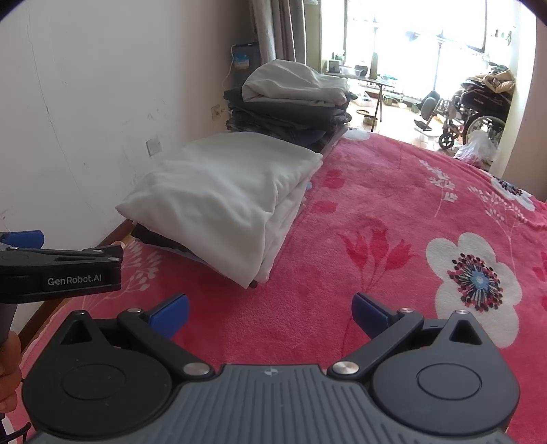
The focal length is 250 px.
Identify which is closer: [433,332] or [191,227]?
[433,332]

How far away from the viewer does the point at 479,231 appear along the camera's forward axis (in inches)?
17.27

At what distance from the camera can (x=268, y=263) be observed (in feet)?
1.05

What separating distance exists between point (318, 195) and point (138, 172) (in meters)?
1.00

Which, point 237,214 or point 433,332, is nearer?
point 433,332

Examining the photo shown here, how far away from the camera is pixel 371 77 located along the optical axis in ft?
5.55

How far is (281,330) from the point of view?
0.32 m

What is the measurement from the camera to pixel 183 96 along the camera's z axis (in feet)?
3.85

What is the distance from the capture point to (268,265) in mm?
319

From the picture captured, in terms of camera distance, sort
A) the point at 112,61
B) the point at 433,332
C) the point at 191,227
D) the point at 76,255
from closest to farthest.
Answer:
the point at 433,332 → the point at 76,255 → the point at 191,227 → the point at 112,61

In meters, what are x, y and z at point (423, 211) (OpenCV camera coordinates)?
(0.318, -0.052, 0.485)

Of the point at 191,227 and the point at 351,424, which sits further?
the point at 191,227

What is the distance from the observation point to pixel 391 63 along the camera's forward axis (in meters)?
2.31

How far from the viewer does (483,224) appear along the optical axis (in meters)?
0.45

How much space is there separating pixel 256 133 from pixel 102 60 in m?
0.86

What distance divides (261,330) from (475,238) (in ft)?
1.55

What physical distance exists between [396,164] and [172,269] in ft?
1.93

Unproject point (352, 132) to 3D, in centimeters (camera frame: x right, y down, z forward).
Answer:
(24.1, -32.5, 73.1)

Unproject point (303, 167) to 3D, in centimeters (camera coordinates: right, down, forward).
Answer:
(4.3, -10.8, 39.4)

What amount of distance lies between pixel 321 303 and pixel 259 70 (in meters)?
0.56

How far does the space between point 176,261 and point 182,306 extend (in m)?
0.29

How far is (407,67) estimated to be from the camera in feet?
7.35

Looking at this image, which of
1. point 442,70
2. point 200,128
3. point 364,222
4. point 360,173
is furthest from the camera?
point 442,70
